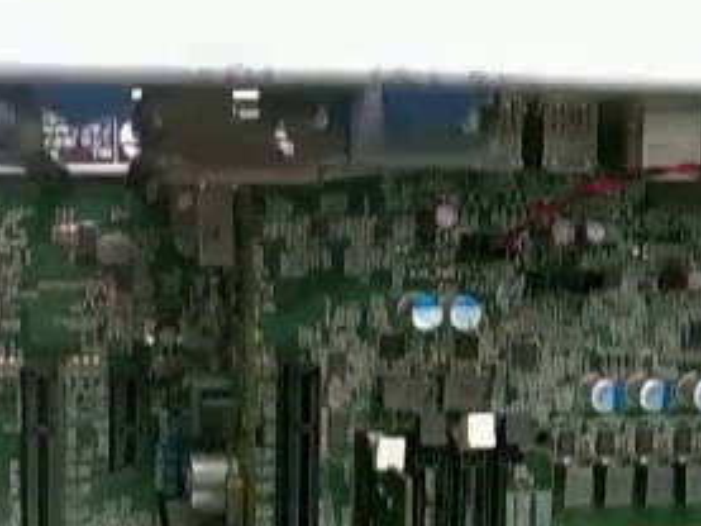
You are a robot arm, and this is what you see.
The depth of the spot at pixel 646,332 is 265 mm.
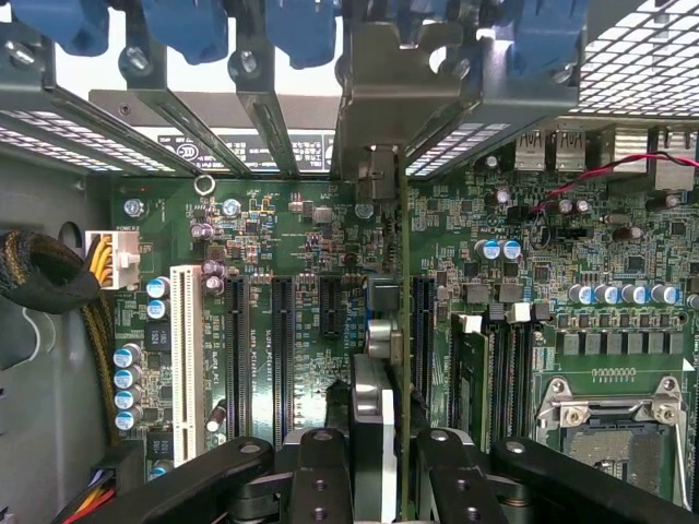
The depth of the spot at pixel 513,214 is 194 mm.
